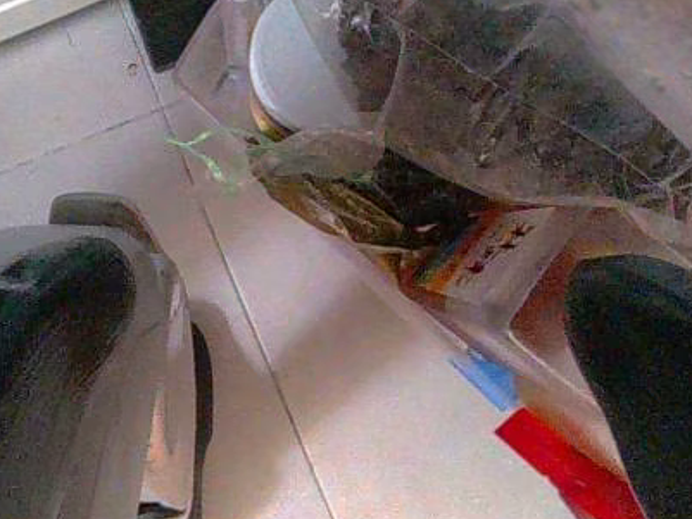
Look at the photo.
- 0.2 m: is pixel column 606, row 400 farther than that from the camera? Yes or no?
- No
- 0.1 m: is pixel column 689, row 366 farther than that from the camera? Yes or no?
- No
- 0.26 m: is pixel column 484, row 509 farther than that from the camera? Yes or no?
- Yes
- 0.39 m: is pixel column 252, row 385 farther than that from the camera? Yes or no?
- Yes
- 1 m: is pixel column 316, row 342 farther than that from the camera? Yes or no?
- No
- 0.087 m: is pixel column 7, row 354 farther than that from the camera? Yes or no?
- No
